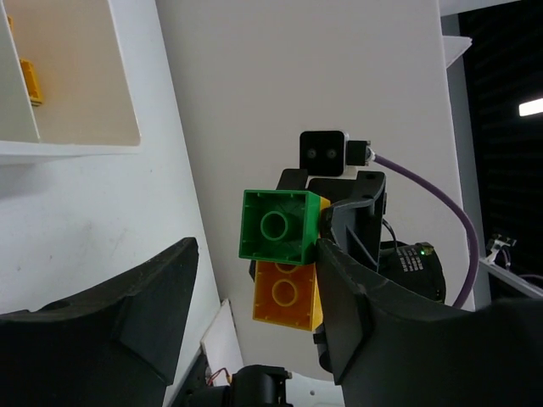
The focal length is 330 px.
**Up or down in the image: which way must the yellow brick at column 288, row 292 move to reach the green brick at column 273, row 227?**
Up.

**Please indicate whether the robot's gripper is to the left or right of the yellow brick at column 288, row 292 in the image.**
Left.

